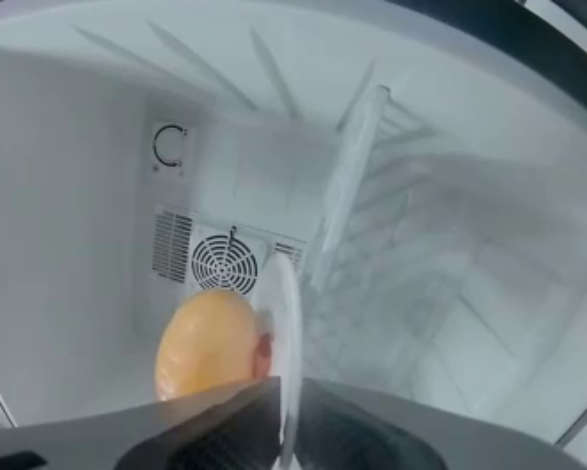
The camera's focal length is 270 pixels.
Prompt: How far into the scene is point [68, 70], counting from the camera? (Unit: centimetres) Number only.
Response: 14.7

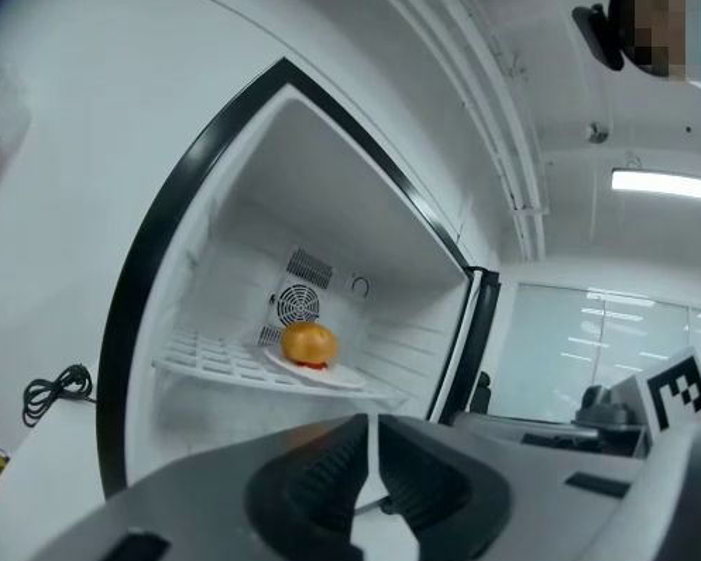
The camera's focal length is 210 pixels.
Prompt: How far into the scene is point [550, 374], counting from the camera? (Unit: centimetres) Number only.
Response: 172.3

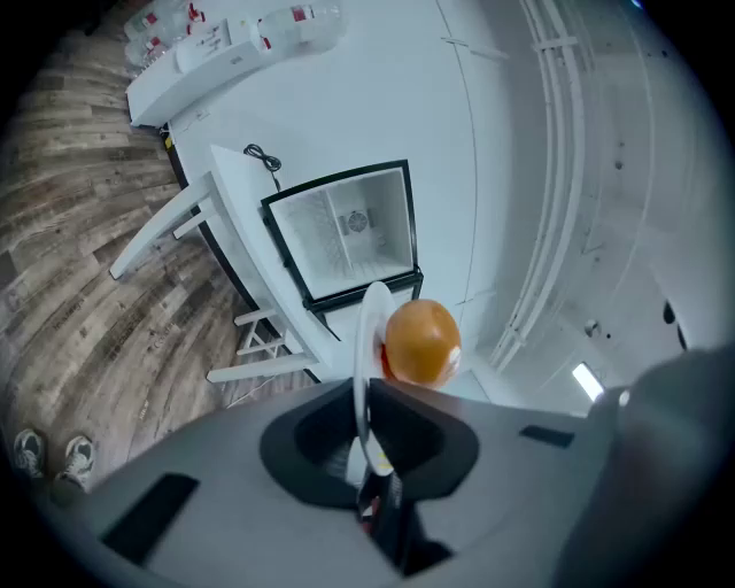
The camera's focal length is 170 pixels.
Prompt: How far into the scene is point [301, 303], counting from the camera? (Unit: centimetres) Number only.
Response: 63.4

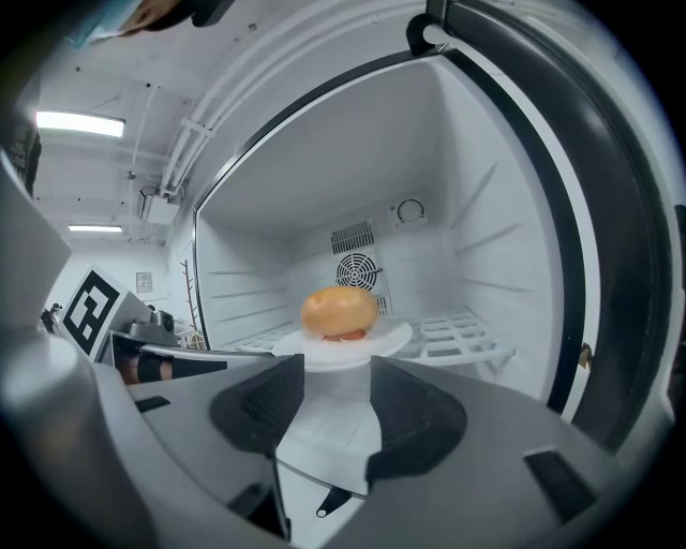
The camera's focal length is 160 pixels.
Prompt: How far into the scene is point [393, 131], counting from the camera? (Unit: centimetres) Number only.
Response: 13.6

